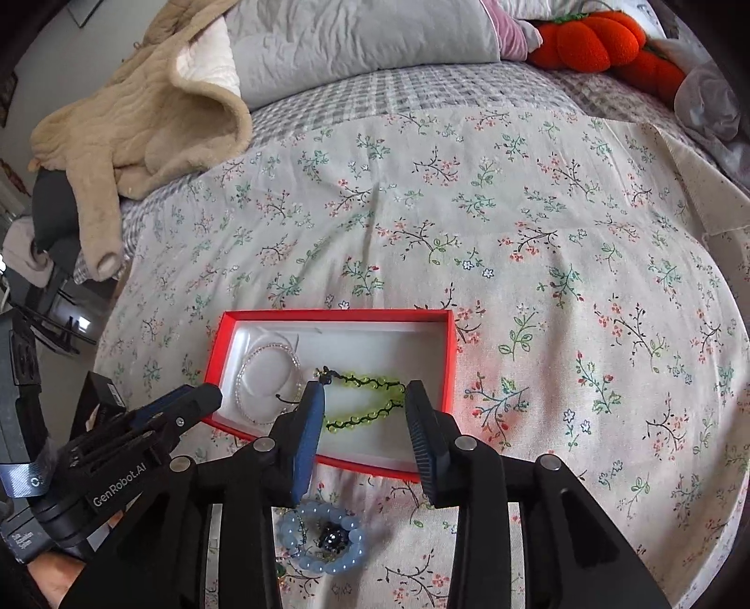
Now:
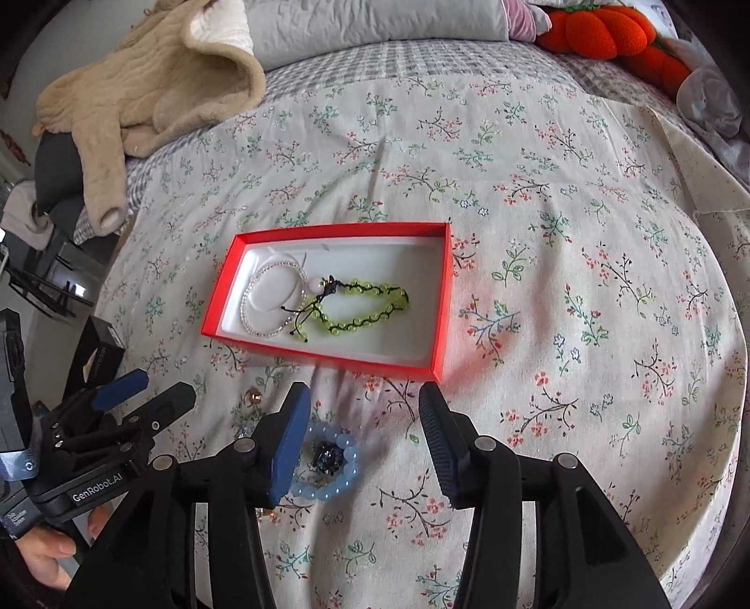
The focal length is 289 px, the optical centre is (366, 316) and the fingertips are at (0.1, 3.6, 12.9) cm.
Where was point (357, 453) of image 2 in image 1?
[362, 535]
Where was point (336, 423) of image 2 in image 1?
[340, 504]
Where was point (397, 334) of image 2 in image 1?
[397, 432]
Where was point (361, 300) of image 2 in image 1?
[358, 394]
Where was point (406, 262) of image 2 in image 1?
[405, 349]
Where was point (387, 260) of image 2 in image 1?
[385, 347]
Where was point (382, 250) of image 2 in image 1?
[378, 336]
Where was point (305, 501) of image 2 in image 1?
[314, 573]
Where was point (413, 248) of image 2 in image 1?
[412, 335]
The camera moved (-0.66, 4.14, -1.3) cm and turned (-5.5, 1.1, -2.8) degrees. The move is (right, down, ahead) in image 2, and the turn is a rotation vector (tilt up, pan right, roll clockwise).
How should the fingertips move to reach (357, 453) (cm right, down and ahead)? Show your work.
Match in image 1: (362, 535)
Lens distortion: too large to triangulate
Depth by eye ≈ 18.5 cm
Right of the camera ≈ -0.6 cm
Down from the camera ≈ 9.6 cm
From the fingertips = (right, down, depth) − fingertips = (-0.6, 9.6, 18.5) − (0.1, 3.6, 12.9) = (-0.7, 6.0, 5.6) cm
Between the fingers? no
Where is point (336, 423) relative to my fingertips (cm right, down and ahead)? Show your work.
Match in image 1: (340, 504)
Lens distortion: too large to triangulate
Depth by eye ≈ 20.8 cm
Right of the camera ≈ -2.3 cm
Down from the camera ≈ 8.2 cm
From the fingertips = (right, down, depth) − fingertips = (-2.3, 8.2, 20.8) − (0.1, 3.6, 12.9) = (-2.4, 4.6, 7.9) cm
Between the fingers? no
